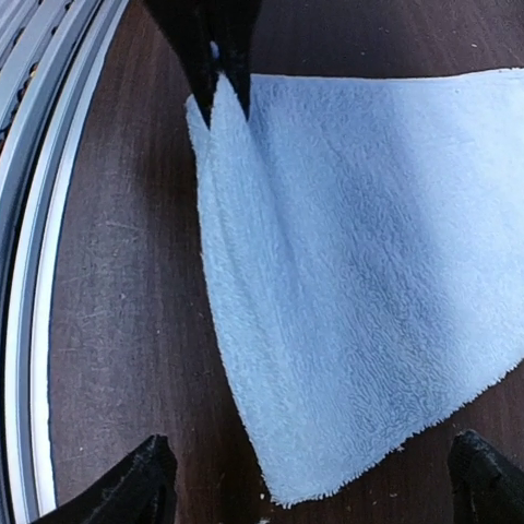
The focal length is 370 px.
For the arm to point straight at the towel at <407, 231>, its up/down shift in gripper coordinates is 2.7 centimeters up.
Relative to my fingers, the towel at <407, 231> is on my right.
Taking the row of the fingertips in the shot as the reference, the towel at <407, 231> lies above it.
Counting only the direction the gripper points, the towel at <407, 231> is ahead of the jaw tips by 11.0 centimeters.
